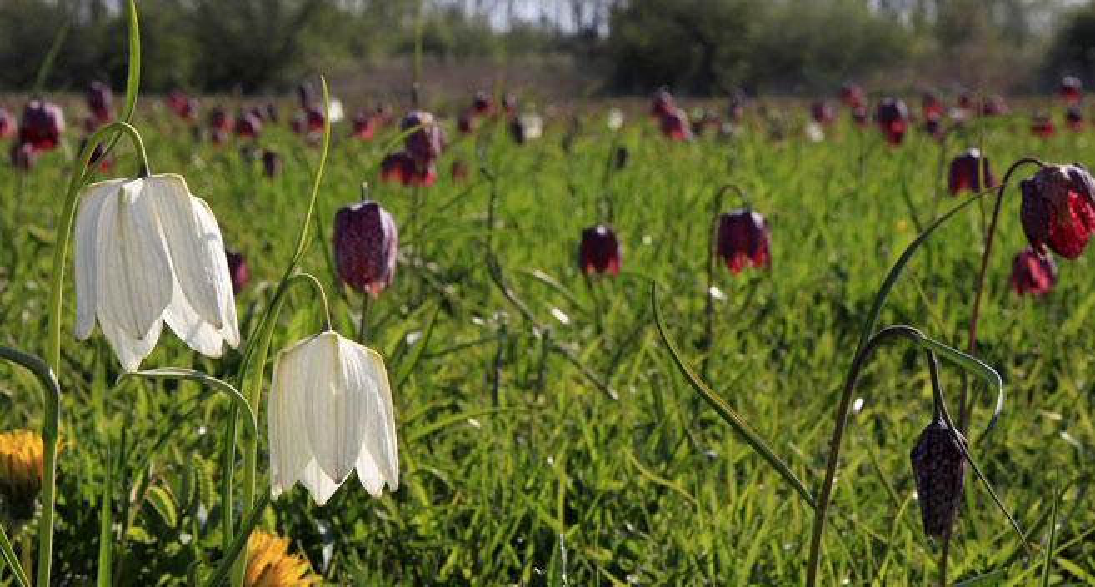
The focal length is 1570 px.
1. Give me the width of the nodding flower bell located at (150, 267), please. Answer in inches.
roughly 1.3 in
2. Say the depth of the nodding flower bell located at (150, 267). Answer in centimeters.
32.1 cm or so.
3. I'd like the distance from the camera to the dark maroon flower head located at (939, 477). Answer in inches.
It's 15.0 in away.
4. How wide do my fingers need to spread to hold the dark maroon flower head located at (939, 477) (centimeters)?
Looks like 1.2 cm.
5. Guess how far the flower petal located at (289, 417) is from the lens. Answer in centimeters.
The camera is 33.6 cm from the flower petal located at (289, 417).
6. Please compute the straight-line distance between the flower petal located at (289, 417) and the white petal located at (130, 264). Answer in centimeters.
Just about 4.7 cm.
